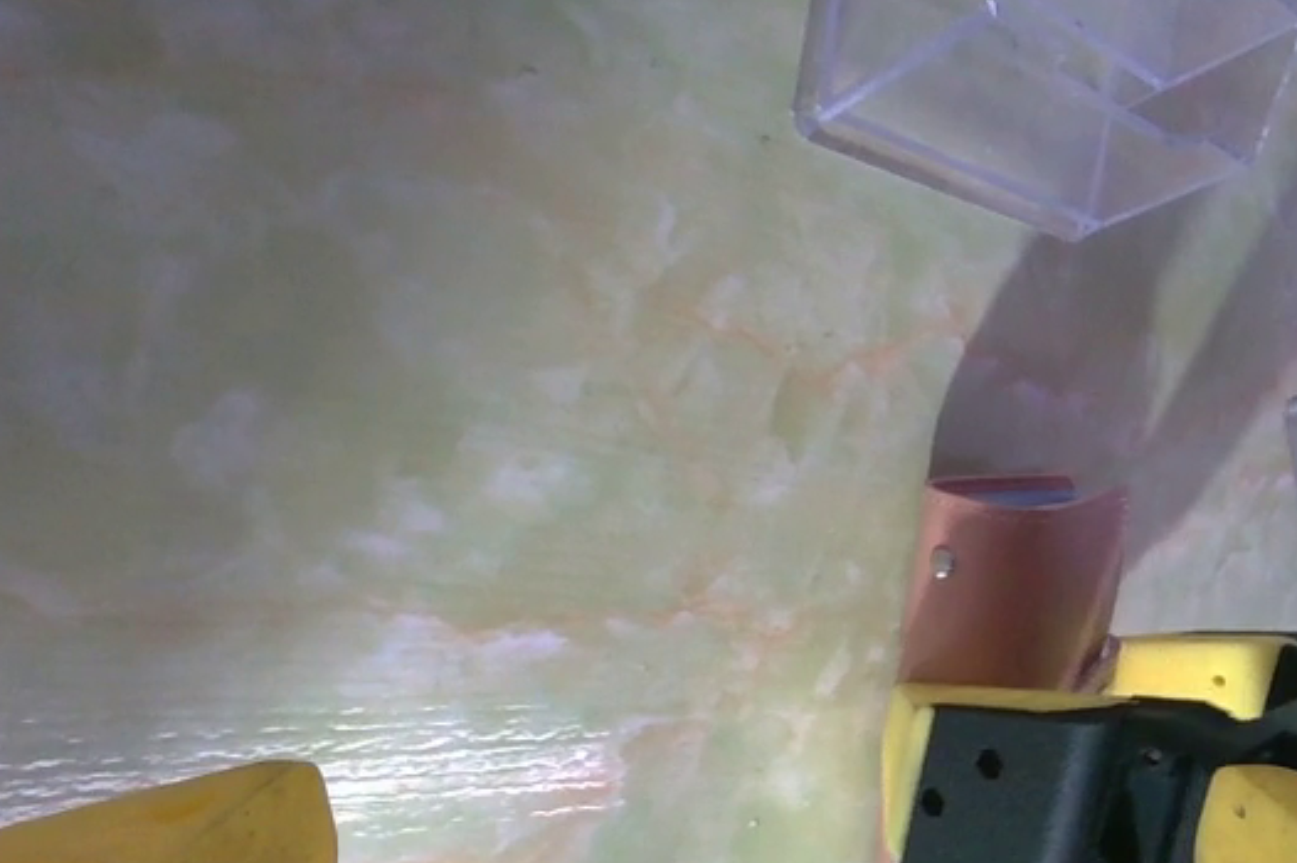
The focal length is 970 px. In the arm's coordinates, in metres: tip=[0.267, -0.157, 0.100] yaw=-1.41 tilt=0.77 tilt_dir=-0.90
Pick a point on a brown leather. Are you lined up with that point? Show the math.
Brown leather: at (1017, 617)
Spot straight below the gripper: (426, 558)
Gap right in the image ≈ 0.132 m
Gap up in the image ≈ -0.031 m
Image right, in the arm's axes = (cos(yaw), sin(yaw)) = (cos(-1.41), sin(-1.41)) = (0.160, -0.987)
Image up, in the arm's axes = (-sin(yaw), cos(yaw)) = (0.987, 0.160)
Move = gap right × image right + gap up × image up = 0.132 × (0.160, -0.987) + (-0.031) × (0.987, 0.160) = (-0.009, -0.135) m
Target = tip + move = (0.267, -0.157) + (-0.009, -0.135) = (0.258, -0.292) m
Distance to move = √((-0.009)² + (-0.135)²) = 0.135 m
Lined up (within 0.02 m)? 0.135 ≥ 0.02, so no
